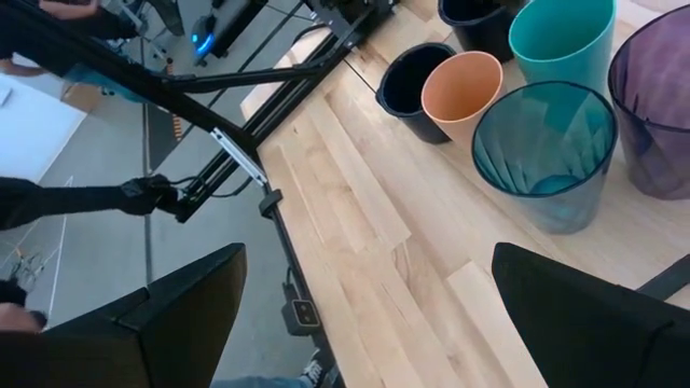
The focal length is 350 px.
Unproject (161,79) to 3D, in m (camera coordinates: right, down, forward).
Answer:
(-0.328, -0.213, 0.630)

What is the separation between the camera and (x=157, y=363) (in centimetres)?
6.4

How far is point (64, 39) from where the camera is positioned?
1.732 ft

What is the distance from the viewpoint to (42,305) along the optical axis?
3.79 m

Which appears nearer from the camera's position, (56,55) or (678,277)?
(678,277)

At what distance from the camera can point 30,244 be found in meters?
4.90

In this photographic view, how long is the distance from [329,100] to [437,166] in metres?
0.30

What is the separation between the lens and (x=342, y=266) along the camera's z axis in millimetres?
552

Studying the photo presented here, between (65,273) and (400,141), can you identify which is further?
(65,273)

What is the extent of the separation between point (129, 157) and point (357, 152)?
3.81 meters

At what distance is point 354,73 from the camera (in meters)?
0.69

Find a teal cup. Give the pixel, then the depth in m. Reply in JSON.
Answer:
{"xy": [561, 38], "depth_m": 0.339}

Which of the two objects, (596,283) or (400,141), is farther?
(400,141)

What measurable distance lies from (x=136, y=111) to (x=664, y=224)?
4.72 metres

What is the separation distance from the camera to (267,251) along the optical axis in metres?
1.98

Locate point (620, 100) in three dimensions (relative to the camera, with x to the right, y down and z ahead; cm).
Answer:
(19.8, -6.8, 24.7)

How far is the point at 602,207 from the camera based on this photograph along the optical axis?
1.123ft

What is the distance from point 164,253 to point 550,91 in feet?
9.42
